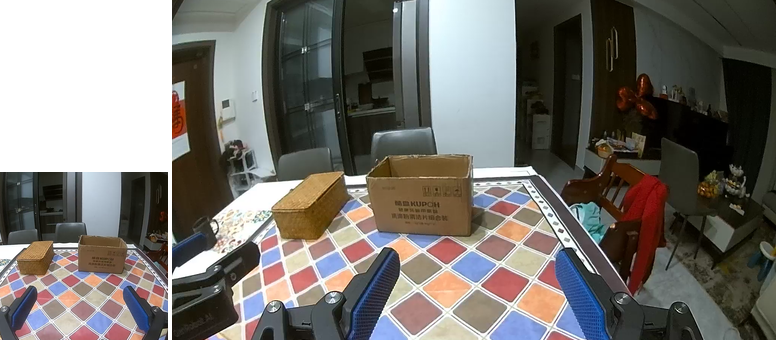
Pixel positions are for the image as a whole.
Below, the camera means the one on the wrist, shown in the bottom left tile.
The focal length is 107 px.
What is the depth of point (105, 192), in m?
1.343
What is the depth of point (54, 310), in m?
0.343
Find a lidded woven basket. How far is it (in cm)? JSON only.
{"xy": [35, 257], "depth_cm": 50.1}
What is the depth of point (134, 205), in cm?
294.4
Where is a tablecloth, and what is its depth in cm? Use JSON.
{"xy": [81, 303], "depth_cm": 37.3}
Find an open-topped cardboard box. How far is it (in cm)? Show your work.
Pixel: (101, 254)
Endpoints: (77, 252), (126, 256)
Apparent size = sqrt((126 - 77)^2 + (256 - 252)^2) = 49 px
Actual size: about 23.3 cm
Depth = focal length * actual size / apparent size = 107 * 23.3 / 49 = 50.9 cm
